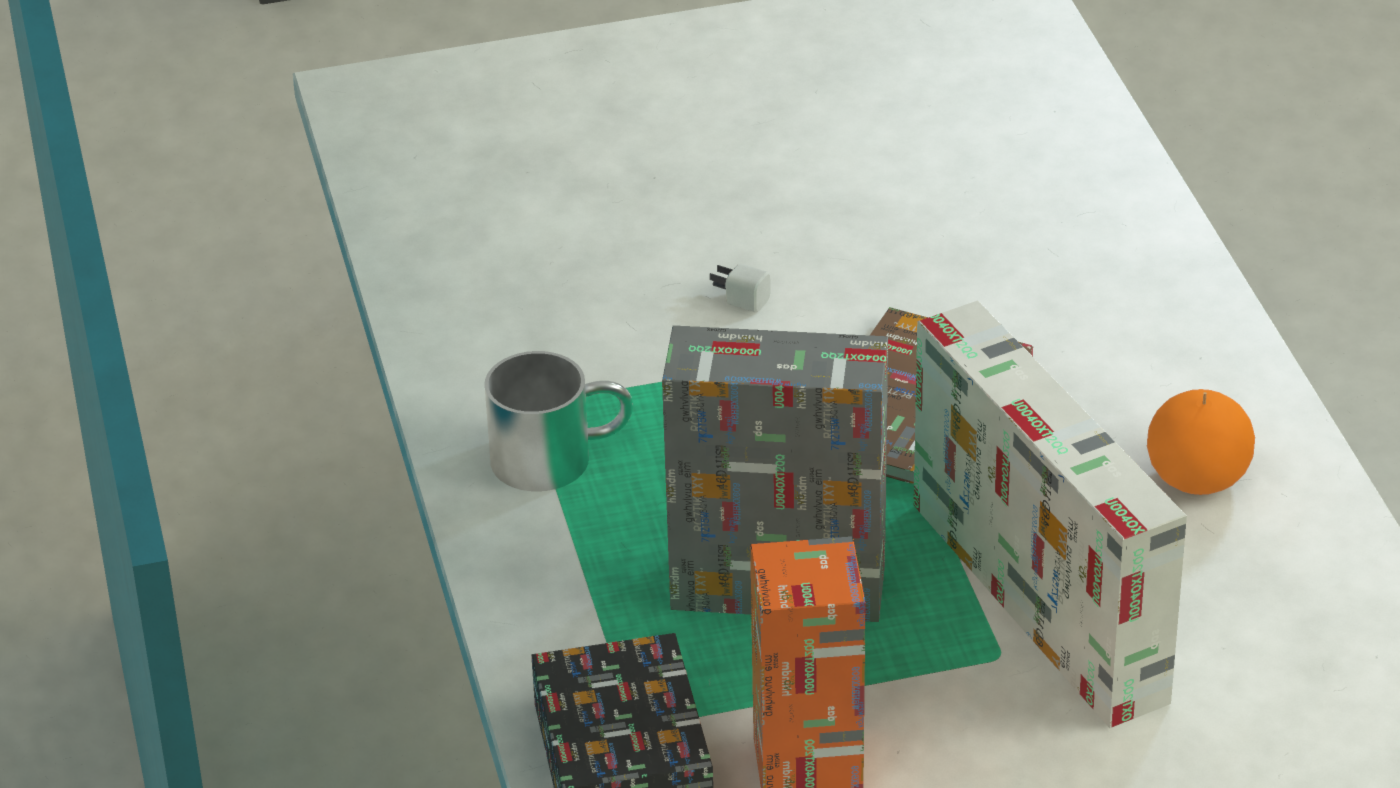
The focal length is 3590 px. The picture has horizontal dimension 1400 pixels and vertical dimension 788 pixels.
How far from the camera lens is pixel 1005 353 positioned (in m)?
2.612

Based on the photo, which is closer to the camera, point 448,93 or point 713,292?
point 713,292

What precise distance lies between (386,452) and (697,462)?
124.4cm

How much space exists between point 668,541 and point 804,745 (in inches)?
8.77

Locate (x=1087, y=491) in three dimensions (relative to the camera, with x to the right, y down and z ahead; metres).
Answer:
(0.269, 0.068, 2.491)

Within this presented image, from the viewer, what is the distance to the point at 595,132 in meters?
3.157

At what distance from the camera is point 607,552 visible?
272.5cm

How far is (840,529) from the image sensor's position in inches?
102.49

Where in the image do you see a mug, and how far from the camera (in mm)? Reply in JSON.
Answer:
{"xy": [544, 419], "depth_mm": 2737}

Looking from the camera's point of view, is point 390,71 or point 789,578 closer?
point 789,578

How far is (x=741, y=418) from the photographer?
254.8 cm

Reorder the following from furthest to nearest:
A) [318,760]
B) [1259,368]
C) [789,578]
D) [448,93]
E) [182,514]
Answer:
[182,514], [318,760], [448,93], [1259,368], [789,578]

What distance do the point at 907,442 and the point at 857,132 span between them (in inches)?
17.40

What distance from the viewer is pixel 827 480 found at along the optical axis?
2575mm

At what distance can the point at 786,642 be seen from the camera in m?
2.417

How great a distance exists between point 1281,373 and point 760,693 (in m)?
0.635

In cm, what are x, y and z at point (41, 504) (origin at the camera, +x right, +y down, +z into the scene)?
(-68.3, 11.5, 372.5)

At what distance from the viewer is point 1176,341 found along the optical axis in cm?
291.0
